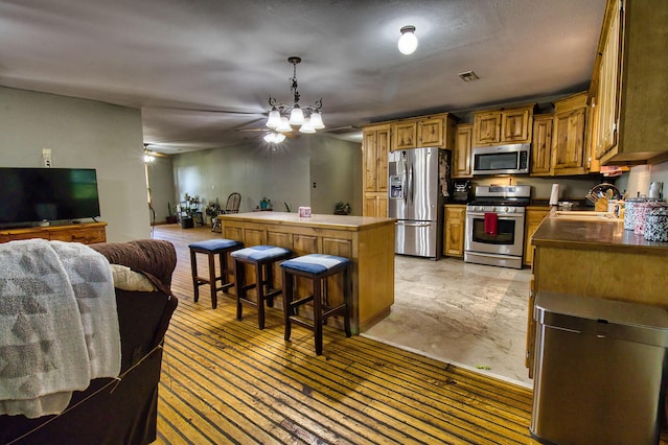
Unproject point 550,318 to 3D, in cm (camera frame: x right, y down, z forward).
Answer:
(95, 42, 142)

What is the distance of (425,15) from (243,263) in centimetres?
274

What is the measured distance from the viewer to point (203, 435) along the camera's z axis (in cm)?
163

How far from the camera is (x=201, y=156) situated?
10534 mm

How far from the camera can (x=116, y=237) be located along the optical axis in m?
4.85

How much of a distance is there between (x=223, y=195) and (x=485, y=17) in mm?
8930

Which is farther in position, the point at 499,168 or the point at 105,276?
the point at 499,168

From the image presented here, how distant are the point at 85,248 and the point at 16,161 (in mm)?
4309

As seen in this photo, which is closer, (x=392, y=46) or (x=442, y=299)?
(x=392, y=46)

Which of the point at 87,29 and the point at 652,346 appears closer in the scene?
the point at 652,346

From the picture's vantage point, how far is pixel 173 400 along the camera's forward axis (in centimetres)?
189

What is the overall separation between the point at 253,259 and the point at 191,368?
3.01 ft

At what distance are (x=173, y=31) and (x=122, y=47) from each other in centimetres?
62

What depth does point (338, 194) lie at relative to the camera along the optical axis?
340 inches

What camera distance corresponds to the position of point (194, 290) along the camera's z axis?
356cm

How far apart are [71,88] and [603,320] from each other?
17.8 feet

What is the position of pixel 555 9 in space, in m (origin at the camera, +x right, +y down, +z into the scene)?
(1.57, -1.51, 2.30)

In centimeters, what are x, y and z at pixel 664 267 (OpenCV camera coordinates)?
(152, 21, 149)

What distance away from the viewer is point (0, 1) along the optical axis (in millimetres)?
2120

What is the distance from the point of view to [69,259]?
38.2 inches

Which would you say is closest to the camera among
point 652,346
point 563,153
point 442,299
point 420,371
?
point 652,346

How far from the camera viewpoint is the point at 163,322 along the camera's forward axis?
4.19 feet

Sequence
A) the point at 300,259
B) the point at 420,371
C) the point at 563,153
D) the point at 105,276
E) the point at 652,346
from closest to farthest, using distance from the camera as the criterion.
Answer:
the point at 105,276 → the point at 652,346 → the point at 420,371 → the point at 300,259 → the point at 563,153
